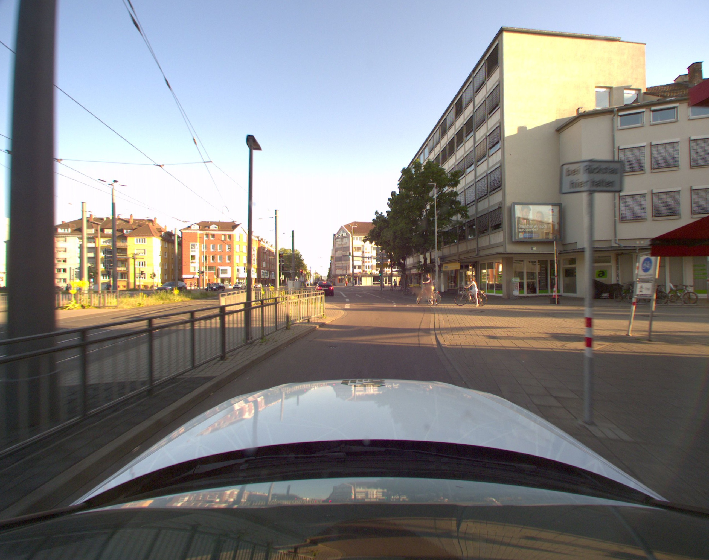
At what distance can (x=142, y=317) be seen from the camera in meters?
3.12

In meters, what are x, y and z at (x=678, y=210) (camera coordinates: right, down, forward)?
(20.18, -4.25, 16.78)

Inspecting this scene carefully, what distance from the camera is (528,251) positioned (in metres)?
19.5

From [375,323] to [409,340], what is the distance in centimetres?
230

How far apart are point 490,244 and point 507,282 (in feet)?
11.9

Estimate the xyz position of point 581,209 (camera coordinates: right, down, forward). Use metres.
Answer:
(15.40, -4.75, 18.35)

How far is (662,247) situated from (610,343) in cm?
226

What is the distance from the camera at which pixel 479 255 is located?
19.6 m

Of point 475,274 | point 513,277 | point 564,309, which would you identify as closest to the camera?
point 564,309

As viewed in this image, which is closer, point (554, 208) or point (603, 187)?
point (603, 187)

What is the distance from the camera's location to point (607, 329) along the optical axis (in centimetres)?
797

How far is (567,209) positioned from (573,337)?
17.4m

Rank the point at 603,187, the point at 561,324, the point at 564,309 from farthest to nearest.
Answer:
1. the point at 564,309
2. the point at 561,324
3. the point at 603,187

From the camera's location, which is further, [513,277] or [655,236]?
[513,277]

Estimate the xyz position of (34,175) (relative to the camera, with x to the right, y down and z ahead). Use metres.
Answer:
(-3.26, -1.01, 2.65)

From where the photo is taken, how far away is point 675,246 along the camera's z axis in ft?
16.6

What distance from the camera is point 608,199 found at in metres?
17.8

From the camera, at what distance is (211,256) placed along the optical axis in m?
78.6

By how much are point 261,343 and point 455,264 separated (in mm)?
21271

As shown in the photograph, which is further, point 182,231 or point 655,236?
point 182,231

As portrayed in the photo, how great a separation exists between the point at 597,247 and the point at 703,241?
1674cm

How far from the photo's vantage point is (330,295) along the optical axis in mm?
27655

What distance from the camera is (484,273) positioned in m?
22.5
